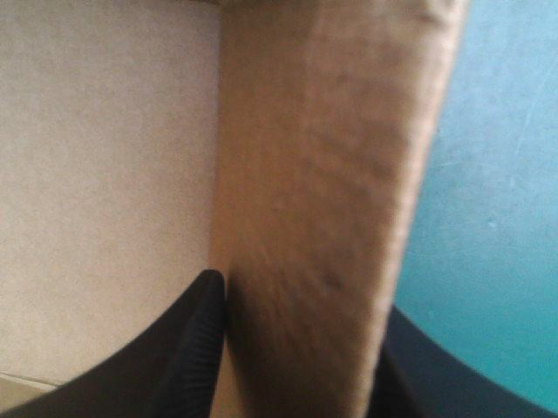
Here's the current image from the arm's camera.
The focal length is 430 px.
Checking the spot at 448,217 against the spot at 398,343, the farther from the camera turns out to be the spot at 448,217.
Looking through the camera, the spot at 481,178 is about 154 millimetres away.
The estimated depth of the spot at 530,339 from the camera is 170 millimetres.
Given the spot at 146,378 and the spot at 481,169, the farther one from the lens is the spot at 481,169.
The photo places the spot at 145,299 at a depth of 182 millimetres.
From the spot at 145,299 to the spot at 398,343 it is 128 millimetres.
